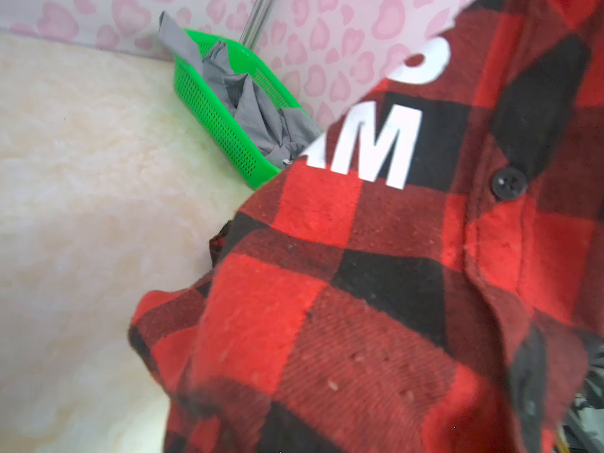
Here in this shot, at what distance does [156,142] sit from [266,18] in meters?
0.48

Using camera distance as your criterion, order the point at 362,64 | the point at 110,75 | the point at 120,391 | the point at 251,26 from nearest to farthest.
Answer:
the point at 120,391
the point at 110,75
the point at 362,64
the point at 251,26

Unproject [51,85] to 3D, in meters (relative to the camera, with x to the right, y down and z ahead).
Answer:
(-0.391, -0.206, 0.395)

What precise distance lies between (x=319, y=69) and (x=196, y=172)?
1.358ft

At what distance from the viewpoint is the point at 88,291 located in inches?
11.55

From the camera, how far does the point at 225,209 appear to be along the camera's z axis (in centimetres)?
46.9

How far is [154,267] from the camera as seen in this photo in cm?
34.8

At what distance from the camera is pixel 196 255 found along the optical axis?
1.286 feet

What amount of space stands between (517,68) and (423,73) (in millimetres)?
34

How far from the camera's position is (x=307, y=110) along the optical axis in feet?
2.31

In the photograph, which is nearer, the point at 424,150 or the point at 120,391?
the point at 424,150

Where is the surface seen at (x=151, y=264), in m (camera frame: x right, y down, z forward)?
(-0.206, 0.049, 0.348)

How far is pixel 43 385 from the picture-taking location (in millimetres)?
237

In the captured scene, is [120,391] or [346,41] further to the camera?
[346,41]

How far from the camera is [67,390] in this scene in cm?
24.5

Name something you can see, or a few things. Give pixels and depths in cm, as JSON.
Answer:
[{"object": "plain grey collared shirt", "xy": [259, 113], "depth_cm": 59.6}, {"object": "green basket", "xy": [216, 117], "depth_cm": 49.1}]

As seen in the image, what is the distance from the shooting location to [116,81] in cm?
47.6

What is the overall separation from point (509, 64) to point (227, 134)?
1.534ft
